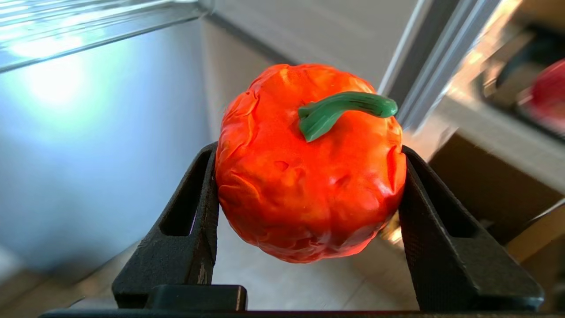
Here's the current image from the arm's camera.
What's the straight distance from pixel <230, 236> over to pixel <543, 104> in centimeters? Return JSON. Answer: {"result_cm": 100.8}
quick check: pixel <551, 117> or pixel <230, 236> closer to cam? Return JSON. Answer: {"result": "pixel <551, 117>"}
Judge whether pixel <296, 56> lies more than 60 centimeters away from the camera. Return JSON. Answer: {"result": false}
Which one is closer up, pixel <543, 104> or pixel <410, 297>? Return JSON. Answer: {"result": "pixel <543, 104>"}
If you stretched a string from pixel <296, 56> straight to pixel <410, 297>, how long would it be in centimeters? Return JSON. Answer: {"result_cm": 101.5}
